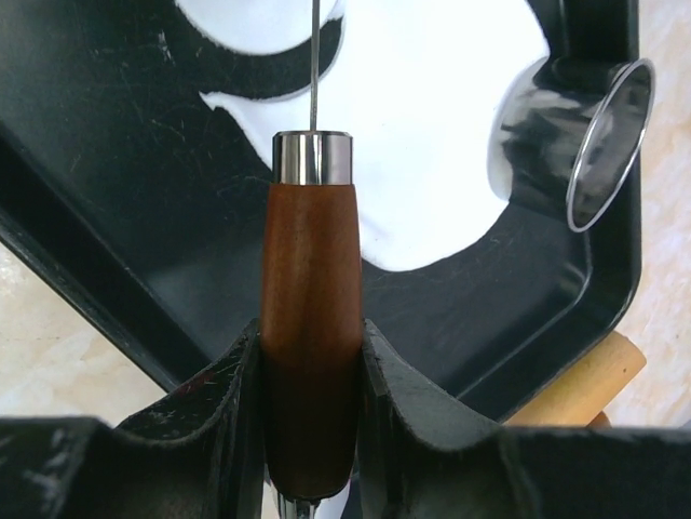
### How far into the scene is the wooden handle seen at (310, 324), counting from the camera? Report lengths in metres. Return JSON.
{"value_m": 0.110}

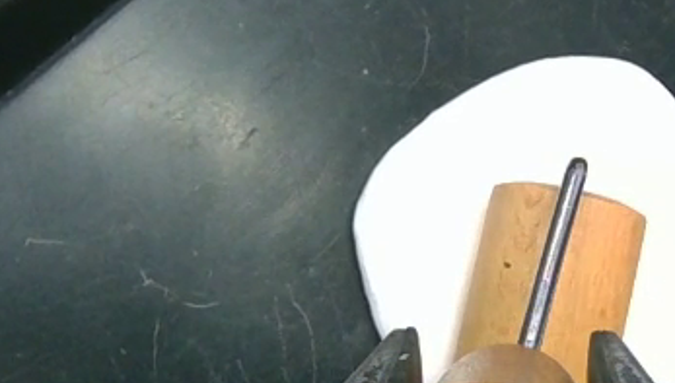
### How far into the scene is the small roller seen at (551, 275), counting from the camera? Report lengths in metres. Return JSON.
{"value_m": 0.158}

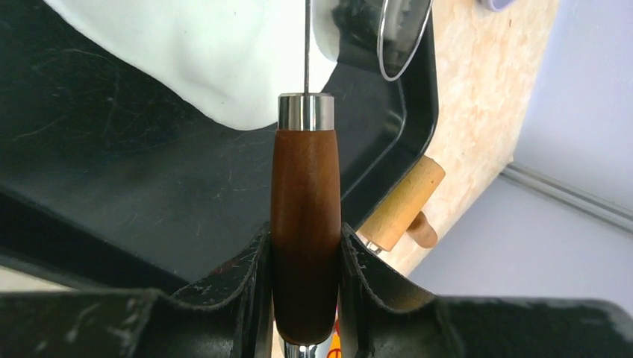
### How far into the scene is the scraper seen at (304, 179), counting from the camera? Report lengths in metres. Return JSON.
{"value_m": 0.110}

